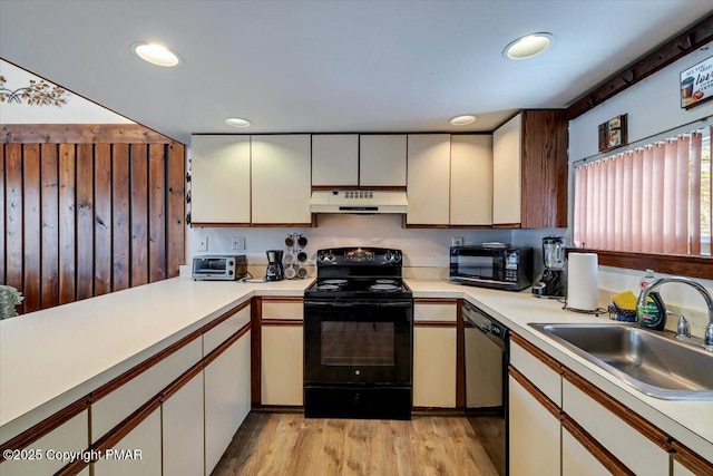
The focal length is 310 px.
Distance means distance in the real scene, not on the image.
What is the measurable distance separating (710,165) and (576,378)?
0.99 metres

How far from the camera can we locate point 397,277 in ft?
8.84

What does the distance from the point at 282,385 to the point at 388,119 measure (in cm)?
203

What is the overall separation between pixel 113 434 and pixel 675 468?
4.91 ft

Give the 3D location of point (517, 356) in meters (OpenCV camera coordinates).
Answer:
(0.76, 0.56, 1.46)

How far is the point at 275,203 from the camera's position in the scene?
2514 mm

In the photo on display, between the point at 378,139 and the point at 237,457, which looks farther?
the point at 378,139

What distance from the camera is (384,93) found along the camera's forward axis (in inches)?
69.9

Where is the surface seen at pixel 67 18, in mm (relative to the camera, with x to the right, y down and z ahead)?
(-1075, -816, 1154)

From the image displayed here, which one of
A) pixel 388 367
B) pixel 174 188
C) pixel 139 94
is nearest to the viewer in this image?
pixel 139 94

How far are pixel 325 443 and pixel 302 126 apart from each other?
2.18 meters

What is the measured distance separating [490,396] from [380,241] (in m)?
1.47

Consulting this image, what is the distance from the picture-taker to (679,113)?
1314 millimetres

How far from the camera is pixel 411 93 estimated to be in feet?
5.83

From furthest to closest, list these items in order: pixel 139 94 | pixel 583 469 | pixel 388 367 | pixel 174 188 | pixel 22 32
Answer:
1. pixel 174 188
2. pixel 388 367
3. pixel 139 94
4. pixel 22 32
5. pixel 583 469

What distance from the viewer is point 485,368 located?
1.79m

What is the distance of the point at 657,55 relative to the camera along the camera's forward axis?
4.49 ft

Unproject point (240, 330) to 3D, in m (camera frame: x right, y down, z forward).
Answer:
(-0.75, 0.60, 2.00)

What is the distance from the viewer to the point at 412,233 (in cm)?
278

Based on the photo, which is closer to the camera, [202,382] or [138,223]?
[202,382]

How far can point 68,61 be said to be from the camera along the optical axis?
4.75 feet

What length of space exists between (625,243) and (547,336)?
802 mm

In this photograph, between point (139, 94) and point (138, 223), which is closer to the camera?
point (139, 94)
